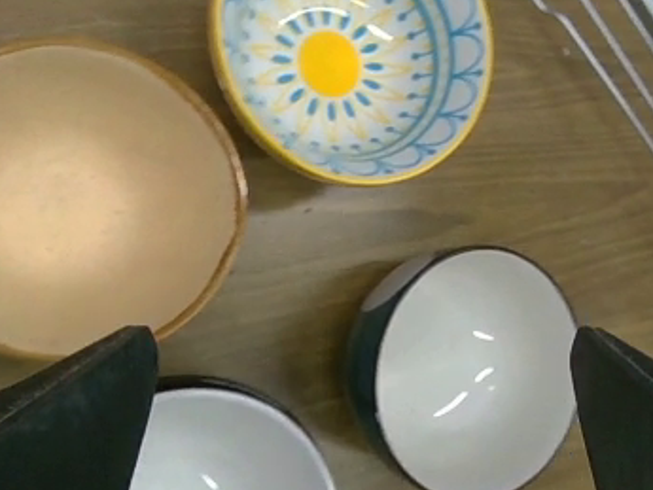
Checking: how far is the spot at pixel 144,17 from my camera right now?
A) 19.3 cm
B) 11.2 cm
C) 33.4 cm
C
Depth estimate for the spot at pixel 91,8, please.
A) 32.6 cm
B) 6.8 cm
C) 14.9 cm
A
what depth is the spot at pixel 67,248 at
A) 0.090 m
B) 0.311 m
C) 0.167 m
B
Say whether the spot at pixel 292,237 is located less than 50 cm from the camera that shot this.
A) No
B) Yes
B
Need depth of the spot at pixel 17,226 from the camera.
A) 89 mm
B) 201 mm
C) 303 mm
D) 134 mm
C
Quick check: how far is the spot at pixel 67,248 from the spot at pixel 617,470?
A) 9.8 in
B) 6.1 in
A
